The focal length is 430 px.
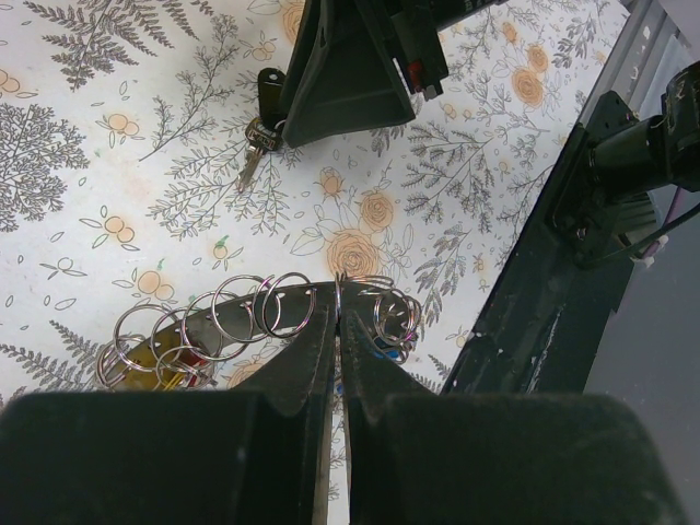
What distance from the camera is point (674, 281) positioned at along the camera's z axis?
451 millimetres

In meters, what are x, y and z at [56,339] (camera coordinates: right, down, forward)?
(-0.143, 0.037, 0.213)

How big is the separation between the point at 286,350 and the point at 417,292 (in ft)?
0.710

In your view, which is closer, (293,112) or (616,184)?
(293,112)

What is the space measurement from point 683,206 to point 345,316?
0.527 metres

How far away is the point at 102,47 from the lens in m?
0.248

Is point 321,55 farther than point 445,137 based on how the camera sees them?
No

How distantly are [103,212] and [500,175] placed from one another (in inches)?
11.90

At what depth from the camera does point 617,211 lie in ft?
1.364

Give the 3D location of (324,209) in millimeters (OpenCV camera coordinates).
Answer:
(-12, -38, 290)

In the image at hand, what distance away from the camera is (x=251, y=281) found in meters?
0.260

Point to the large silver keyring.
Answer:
[287, 289]

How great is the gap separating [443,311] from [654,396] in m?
0.256

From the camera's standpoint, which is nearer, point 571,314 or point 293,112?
point 293,112

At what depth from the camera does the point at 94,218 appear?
230mm

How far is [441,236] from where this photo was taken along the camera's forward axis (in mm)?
328

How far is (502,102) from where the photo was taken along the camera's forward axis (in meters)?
0.385

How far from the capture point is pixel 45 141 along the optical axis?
0.227m
